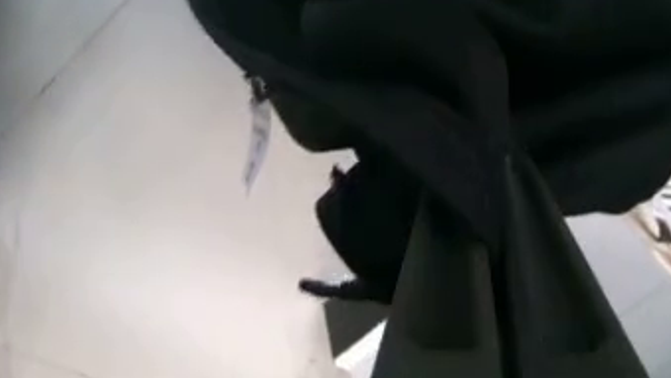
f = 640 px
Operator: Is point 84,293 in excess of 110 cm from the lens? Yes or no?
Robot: No.
